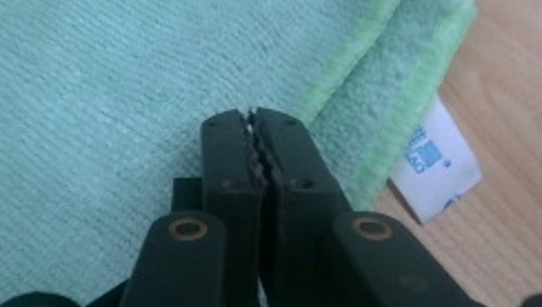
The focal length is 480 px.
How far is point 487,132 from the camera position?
131mm

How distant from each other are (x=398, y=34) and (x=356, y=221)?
2.38 inches

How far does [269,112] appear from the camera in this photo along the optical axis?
97mm

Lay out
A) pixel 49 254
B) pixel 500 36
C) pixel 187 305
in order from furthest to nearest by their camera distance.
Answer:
pixel 500 36 → pixel 49 254 → pixel 187 305

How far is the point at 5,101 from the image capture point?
3.90 inches

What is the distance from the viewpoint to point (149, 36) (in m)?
0.111

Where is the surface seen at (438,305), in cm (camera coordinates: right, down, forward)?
(1.8, 1.7, 5.7)

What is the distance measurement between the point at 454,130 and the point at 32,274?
10.4cm

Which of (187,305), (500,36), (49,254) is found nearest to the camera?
(187,305)

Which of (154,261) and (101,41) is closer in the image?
(154,261)

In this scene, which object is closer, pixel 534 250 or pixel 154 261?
pixel 154 261

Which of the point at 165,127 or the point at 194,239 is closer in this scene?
the point at 194,239

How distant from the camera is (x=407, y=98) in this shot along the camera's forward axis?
0.377ft

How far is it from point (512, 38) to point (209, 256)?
0.384 ft

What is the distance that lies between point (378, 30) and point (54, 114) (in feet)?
0.246

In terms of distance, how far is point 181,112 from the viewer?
10.3cm

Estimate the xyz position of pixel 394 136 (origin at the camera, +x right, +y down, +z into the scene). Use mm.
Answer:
(27, -4, 111)

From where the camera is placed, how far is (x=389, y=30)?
11.6 centimetres

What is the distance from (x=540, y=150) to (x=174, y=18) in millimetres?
97

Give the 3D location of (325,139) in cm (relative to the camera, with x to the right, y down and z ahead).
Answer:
(1.1, -0.3, 10.4)

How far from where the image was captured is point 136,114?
10.2 centimetres

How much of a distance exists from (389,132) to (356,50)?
2.0 centimetres

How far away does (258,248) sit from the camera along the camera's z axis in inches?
3.17
